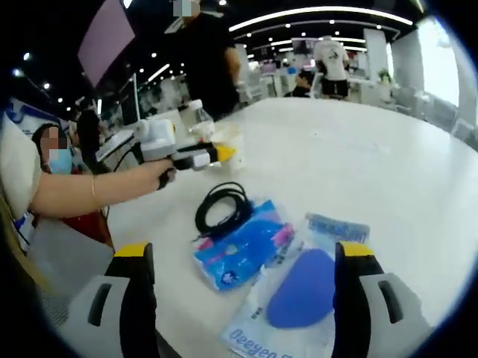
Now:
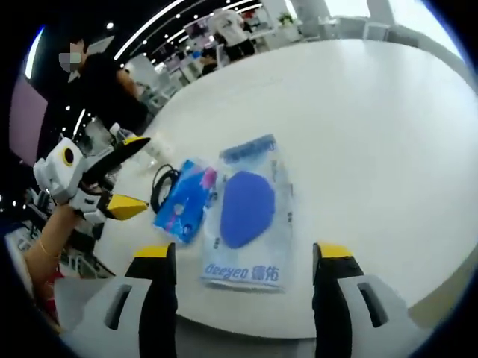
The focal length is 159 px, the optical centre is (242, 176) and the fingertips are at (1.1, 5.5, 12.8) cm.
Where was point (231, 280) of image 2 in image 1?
[254, 357]
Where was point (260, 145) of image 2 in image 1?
[353, 231]
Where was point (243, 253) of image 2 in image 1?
[278, 336]
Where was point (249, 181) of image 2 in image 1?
[323, 264]
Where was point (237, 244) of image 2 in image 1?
[278, 324]
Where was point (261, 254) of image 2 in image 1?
[295, 346]
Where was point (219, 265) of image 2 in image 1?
[247, 335]
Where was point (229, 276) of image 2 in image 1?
[255, 353]
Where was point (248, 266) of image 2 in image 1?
[277, 352]
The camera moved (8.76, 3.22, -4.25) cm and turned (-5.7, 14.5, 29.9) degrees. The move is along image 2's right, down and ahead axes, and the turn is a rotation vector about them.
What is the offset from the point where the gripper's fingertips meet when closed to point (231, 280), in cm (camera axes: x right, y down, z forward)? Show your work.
In image 1: (254, 357)
Lens distortion: too large to triangulate
Depth by eye ~ 14.4 cm
Right of the camera ~ -1.1 cm
Down from the camera ~ 11.2 cm
From the fingertips = (right, down, depth) - fingertips = (-1.1, 11.2, 14.4) - (1.1, 5.5, 12.8) = (-2.2, 5.7, 1.6) cm
Between the fingers? no
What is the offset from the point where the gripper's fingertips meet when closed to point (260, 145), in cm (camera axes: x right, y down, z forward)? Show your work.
In image 1: (353, 231)
Lens distortion: too large to triangulate
Depth by eye ~ 24.1 cm
Right of the camera = (x - centre x) * depth / focal length = (260 - 242) * 24.1 / 159 = 2.7 cm
Down from the camera = (y - centre y) * depth / focal length = (145 - 176) * 24.1 / 159 = -4.7 cm
From the fingertips = (right, down, depth) - fingertips = (2.7, -4.7, 24.1) - (1.1, 5.5, 12.8) = (1.6, -10.2, 11.3) cm
Between the fingers? no
